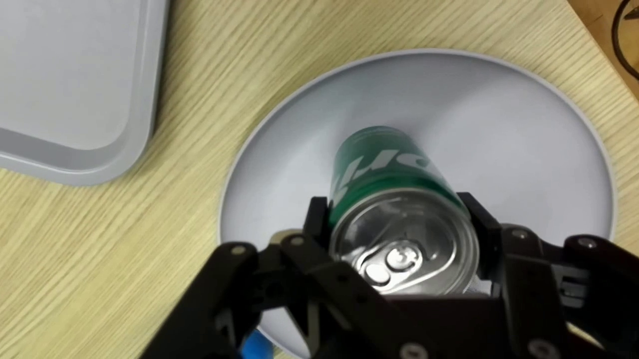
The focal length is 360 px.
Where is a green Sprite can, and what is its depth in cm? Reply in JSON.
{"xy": [402, 235], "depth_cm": 13.6}
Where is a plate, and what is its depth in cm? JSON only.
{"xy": [506, 137], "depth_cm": 23.0}
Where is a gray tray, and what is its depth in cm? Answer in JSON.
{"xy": [81, 46], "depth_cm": 21.9}
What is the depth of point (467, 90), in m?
0.217
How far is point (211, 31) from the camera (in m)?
0.215
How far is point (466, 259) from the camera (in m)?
0.134
